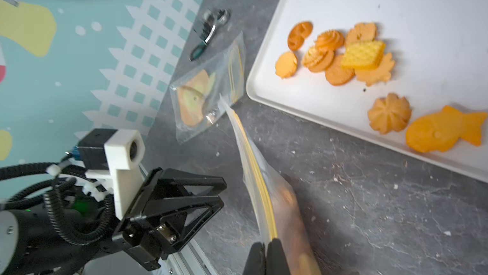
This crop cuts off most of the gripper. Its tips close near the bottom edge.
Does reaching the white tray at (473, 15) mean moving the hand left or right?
Right
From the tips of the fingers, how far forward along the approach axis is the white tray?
About 18.9 cm
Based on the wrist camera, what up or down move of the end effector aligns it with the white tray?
Up by 9.5 cm
